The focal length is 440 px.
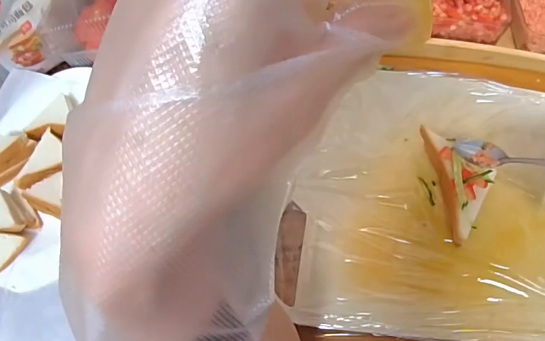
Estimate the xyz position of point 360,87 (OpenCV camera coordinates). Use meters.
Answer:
(0.079, -0.078, 0.400)

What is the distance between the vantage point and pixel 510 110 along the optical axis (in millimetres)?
357

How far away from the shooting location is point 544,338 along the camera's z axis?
27.6 centimetres

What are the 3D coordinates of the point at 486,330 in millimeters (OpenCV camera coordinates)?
(163, 124, 293)

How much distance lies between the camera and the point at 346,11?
0.12 meters

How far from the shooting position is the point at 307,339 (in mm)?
329

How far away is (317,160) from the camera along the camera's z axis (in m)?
0.38

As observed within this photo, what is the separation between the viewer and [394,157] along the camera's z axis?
36.6 cm

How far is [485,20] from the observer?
1.178ft

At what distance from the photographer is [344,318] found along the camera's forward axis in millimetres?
323

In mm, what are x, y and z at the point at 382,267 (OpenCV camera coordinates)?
(86, 77, 333)

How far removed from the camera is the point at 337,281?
33.5cm
